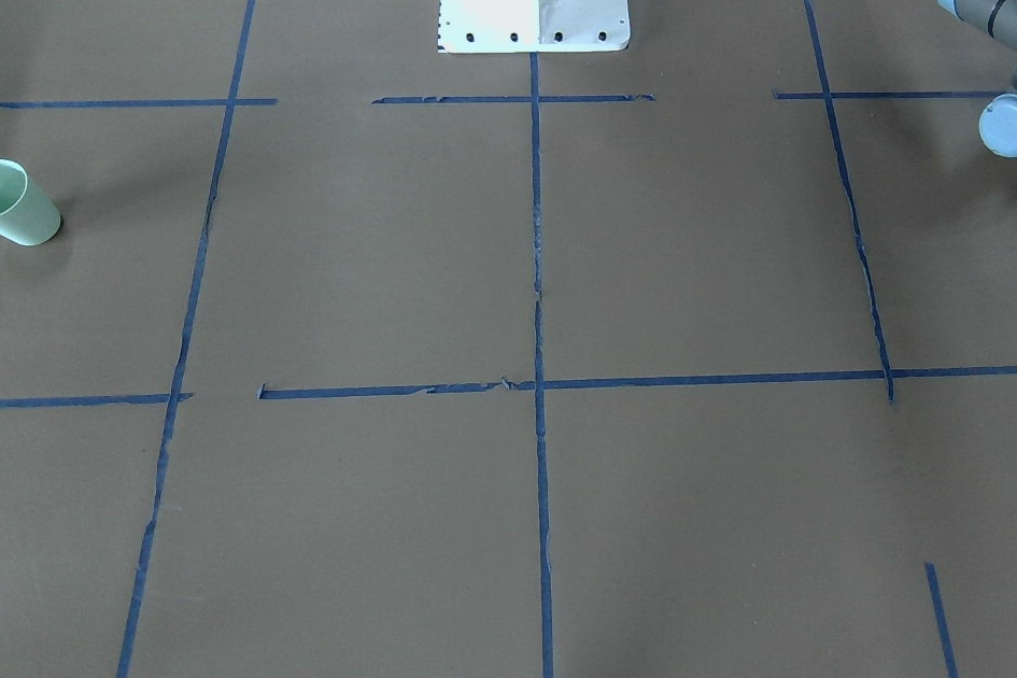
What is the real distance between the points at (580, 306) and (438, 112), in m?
0.329
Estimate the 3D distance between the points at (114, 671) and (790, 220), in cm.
86.7
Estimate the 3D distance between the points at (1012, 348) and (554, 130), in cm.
62.1
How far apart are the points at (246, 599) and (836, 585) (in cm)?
59.2
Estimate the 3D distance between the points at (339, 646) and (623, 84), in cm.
75.0
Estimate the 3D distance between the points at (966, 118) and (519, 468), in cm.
76.2
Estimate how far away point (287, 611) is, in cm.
72.9
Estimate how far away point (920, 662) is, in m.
0.727
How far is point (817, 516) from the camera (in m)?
0.788
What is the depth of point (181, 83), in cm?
98.0
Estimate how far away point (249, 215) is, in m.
0.909
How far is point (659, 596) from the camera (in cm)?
75.0
